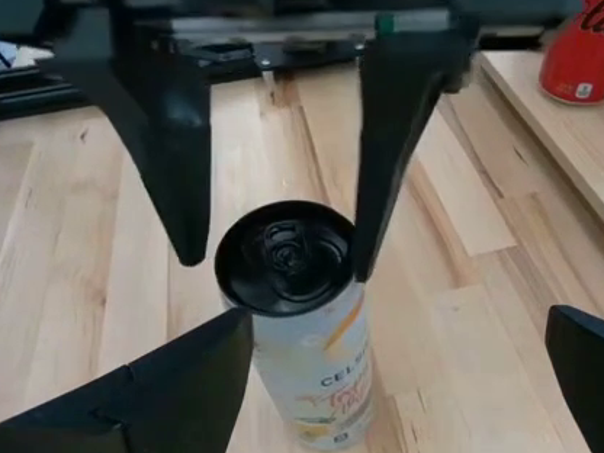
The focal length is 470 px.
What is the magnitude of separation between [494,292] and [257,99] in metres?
0.333

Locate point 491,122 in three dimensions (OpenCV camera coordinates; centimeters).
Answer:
(19.2, -10.5, 45.9)

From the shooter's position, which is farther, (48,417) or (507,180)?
(507,180)

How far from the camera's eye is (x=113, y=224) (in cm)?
42.8

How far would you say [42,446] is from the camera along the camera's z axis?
49 millimetres

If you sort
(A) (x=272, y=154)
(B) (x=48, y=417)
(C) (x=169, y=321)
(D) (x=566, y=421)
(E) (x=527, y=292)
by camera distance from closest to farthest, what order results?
(B) (x=48, y=417)
(D) (x=566, y=421)
(E) (x=527, y=292)
(C) (x=169, y=321)
(A) (x=272, y=154)

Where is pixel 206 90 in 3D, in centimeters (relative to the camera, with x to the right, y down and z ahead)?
(-3.7, -5.4, 19.7)

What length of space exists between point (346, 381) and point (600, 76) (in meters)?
0.333

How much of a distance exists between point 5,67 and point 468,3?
0.652m

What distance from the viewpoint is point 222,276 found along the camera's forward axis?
177mm

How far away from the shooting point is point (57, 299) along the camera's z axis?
38.1cm

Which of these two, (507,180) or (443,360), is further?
(507,180)

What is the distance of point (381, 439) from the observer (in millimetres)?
277

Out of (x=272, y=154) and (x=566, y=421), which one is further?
(x=272, y=154)

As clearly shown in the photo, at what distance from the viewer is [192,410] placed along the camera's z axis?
7.8cm

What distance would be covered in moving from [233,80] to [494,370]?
1.395ft

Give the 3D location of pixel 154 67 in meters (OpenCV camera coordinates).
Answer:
(-0.049, -0.054, 0.167)

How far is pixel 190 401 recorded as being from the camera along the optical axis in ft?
0.254

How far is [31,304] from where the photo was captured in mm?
382

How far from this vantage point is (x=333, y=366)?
7.62 inches

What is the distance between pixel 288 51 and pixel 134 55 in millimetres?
410

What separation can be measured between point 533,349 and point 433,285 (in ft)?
0.271

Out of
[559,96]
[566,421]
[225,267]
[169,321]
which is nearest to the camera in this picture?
[225,267]
